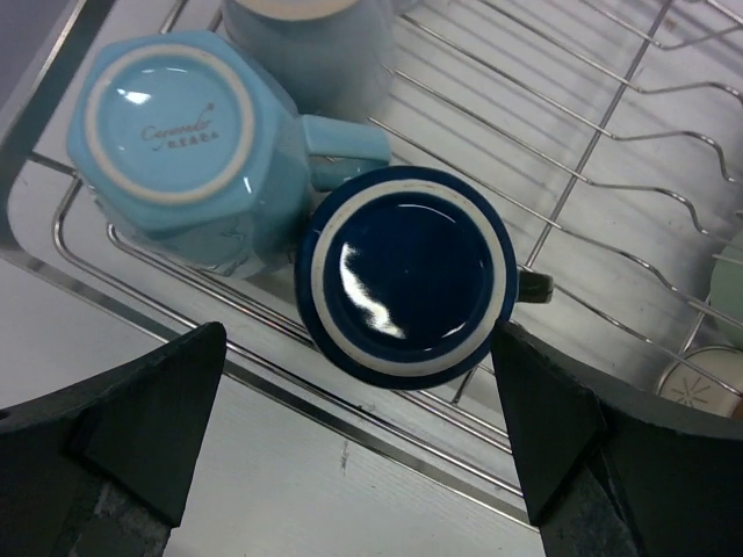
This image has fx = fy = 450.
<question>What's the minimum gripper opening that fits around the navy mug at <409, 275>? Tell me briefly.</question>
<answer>I'd say 8.0 cm.</answer>
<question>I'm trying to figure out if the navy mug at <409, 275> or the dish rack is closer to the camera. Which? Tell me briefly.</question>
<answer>The navy mug, it seems.</answer>
